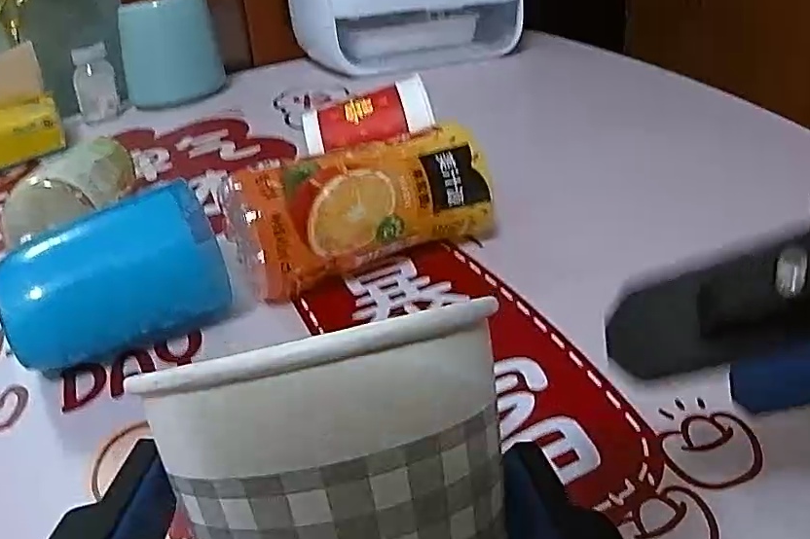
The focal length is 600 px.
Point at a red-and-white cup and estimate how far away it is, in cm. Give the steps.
Pixel: (373, 113)
Endpoints: (302, 134), (428, 101)
Size in pixels = sqrt((428 - 302)**2 + (134 - 101)**2) = 130 px
Physical size ~ 7.8 cm
Depth = focal length * physical size / size in pixels = 600 * 7.8 / 130 = 36.0 cm
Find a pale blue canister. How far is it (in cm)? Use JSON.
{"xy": [170, 47], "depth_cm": 57.5}
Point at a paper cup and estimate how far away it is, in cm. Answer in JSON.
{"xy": [349, 536], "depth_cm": 8.3}
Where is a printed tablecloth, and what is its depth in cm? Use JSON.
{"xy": [675, 186], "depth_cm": 35.0}
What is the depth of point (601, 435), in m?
0.198
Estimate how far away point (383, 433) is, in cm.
8.3
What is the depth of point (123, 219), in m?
0.250
